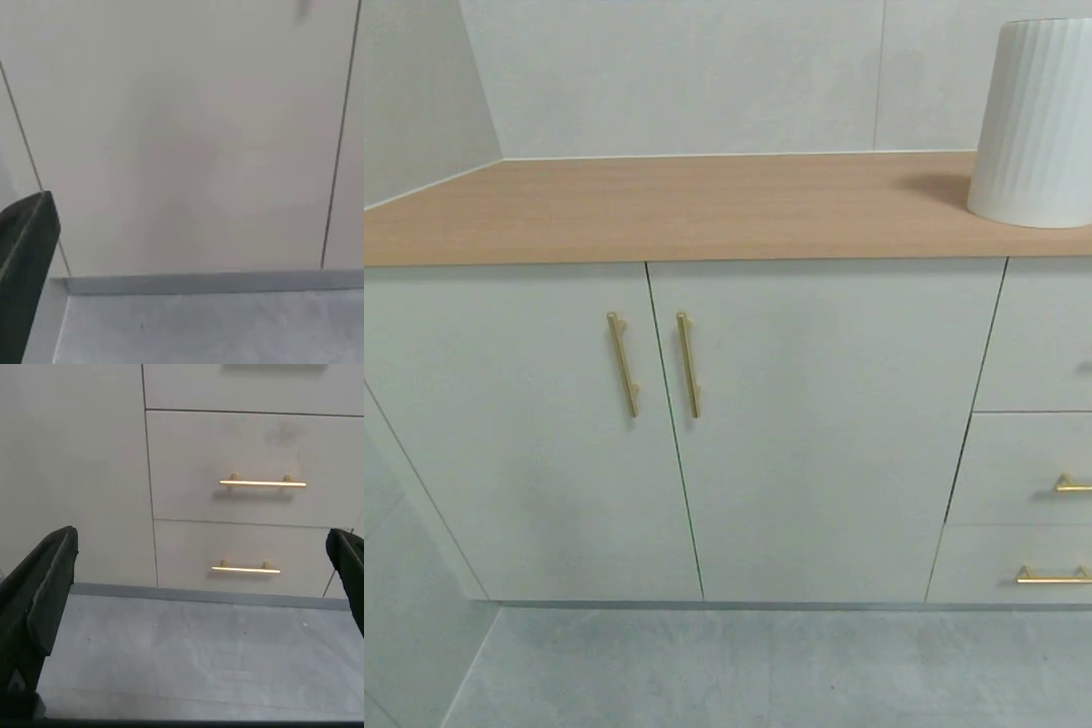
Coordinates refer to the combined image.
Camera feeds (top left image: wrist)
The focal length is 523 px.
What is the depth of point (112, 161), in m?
0.665
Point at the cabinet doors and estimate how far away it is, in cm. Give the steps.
Pixel: (183, 95)
Opposite edges: (20, 104), (343, 104)
Span in pixels = 343 - 20 = 323 px
Real span ≈ 38.2 cm
Depth = focal length · real span / span in pixels = 523 · 38.2 / 323 = 61.9 cm
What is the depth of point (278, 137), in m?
0.648
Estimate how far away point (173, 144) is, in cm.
65.1
